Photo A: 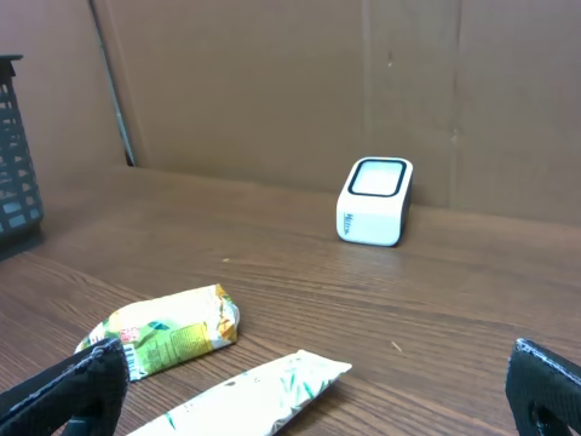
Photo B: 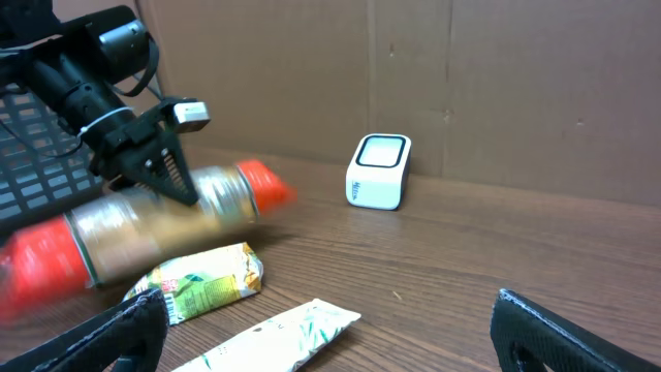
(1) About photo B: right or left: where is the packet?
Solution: Left
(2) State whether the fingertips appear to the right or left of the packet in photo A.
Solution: Right
